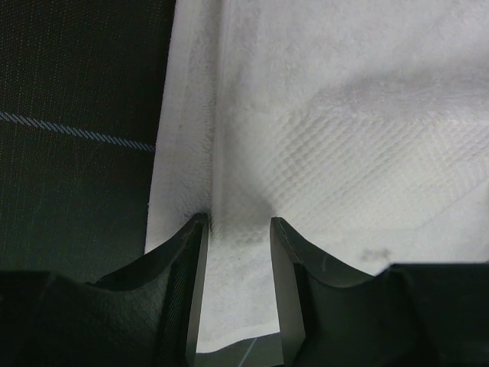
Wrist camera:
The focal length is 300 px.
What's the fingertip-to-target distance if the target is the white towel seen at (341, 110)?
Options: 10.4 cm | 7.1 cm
7.1 cm
